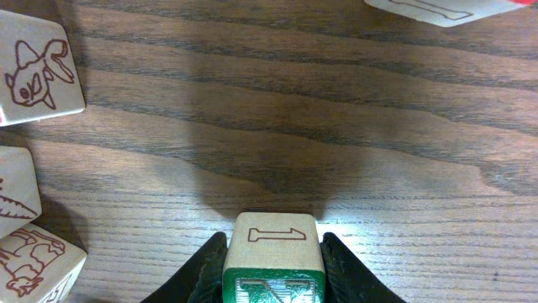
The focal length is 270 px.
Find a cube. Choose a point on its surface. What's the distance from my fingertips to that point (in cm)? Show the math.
Where the fingertips would meet: at (268, 248), depth ≈ 9.5 cm
Cube: at (273, 272), depth ≈ 7.5 cm
Forward = object depth − fingertip depth = 7.5 − 9.5 = -2.0 cm
Right of the fingertips ≈ 0.2 cm
Down from the fingertips ≈ 0.0 cm
Straight-line distance = √(forward² + right² + down²) = √((-2.0)² + 0.2² + 0.0²) = 2.0 cm
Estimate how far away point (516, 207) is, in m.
0.101
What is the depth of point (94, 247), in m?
0.114
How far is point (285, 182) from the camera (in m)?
0.102
